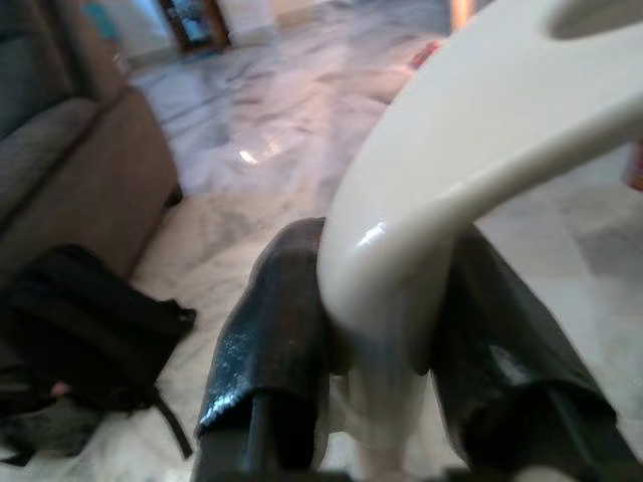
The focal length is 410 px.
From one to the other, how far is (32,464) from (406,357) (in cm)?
127.1

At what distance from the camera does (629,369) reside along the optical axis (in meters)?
0.82

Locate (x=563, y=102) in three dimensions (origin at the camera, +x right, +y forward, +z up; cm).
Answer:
(4.2, 7.0, 2.3)

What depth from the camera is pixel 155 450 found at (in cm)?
92.2

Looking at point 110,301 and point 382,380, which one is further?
point 110,301

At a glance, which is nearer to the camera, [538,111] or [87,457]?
[538,111]

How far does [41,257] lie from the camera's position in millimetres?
950

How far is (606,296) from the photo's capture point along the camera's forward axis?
90.6cm

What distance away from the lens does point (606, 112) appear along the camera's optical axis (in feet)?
0.22

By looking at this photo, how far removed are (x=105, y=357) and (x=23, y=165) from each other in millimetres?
490

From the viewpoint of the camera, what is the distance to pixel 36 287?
90.0 centimetres

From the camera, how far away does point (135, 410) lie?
1010mm

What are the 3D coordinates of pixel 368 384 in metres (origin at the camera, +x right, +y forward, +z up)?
(0.009, 0.078, -0.028)

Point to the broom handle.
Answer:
(452, 170)

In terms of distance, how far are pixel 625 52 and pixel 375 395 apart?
74mm

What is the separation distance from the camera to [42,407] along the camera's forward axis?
0.90 metres

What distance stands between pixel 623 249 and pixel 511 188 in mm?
1114
